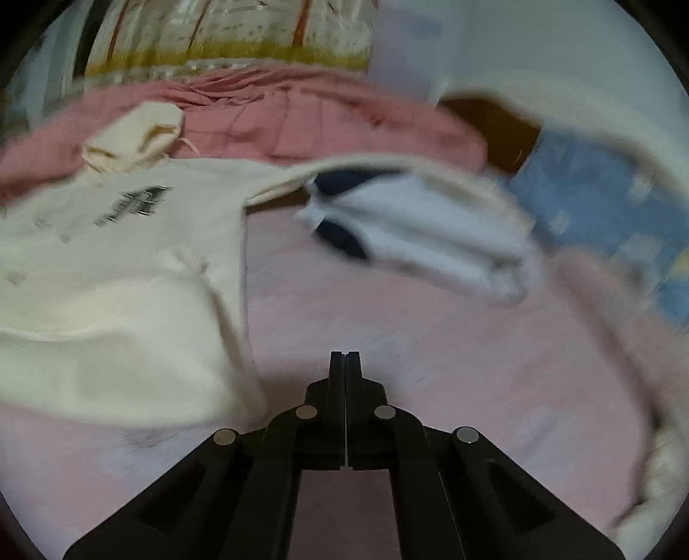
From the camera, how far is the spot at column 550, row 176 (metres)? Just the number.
0.508
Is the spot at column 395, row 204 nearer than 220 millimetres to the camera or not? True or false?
false
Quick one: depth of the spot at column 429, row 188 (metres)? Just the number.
0.316
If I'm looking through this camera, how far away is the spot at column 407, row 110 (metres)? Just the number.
0.634
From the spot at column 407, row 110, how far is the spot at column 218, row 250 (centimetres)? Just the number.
70.5
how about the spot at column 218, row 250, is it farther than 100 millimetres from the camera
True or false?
true
